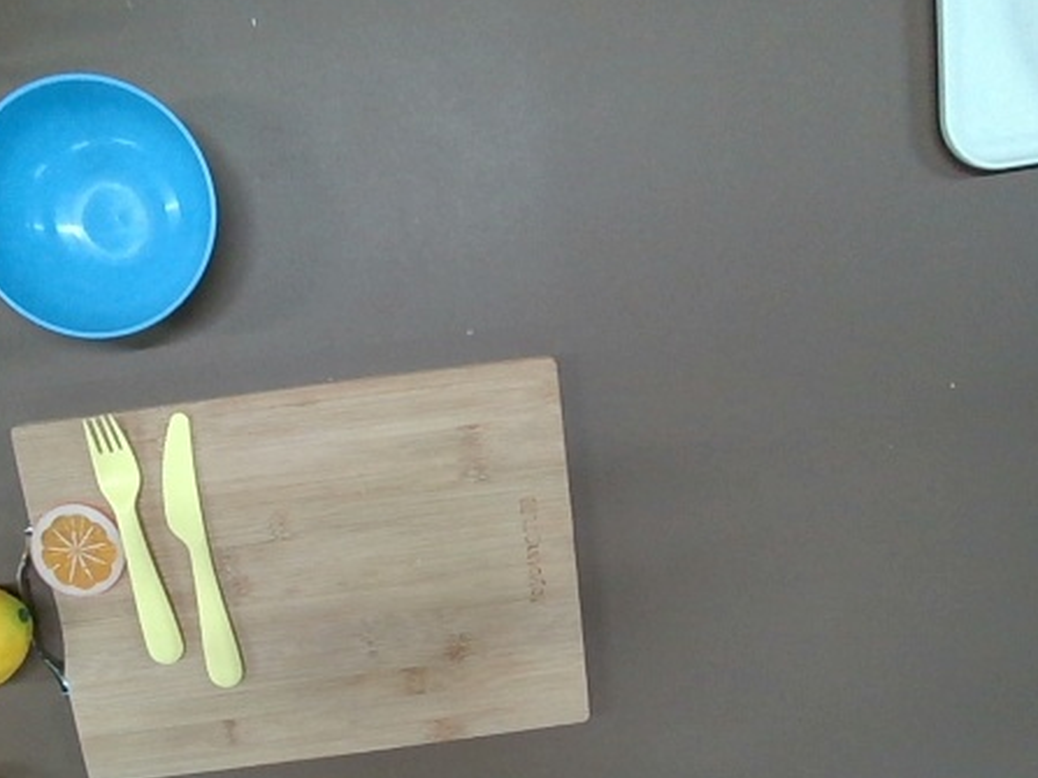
1. Which way, right or left, should the robot turn its wrist to bring the orange @ (77, 553) to the middle of the picture?
left
2. Does the orange @ (77, 553) need a smaller clear spot on the shelf than the cutting board @ (386, 516) before the robot sets it down?
yes
